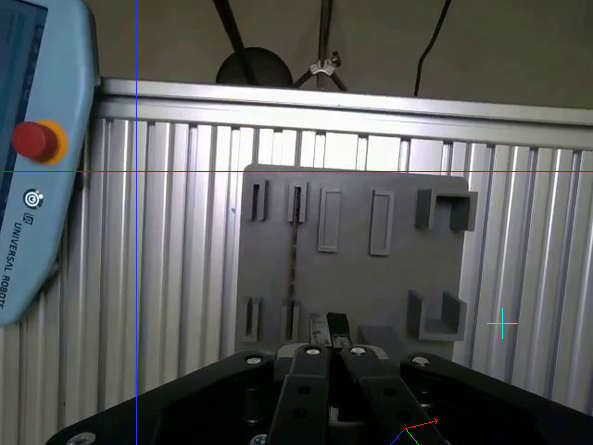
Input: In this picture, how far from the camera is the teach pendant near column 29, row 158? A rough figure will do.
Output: about 288 millimeters
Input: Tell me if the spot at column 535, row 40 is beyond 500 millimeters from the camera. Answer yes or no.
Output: yes
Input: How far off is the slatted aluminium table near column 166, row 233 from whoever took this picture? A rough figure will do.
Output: about 347 millimeters
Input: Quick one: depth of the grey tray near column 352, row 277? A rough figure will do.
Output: about 339 millimeters
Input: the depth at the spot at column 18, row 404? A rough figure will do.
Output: about 362 millimeters
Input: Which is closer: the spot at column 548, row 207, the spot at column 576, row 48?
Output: the spot at column 548, row 207
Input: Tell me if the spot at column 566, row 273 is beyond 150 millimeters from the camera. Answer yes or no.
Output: yes
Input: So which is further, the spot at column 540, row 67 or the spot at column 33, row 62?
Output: the spot at column 540, row 67
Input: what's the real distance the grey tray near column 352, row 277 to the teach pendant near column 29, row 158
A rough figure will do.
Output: about 288 millimeters
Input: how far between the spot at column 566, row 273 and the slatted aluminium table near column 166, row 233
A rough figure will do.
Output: about 380 millimeters
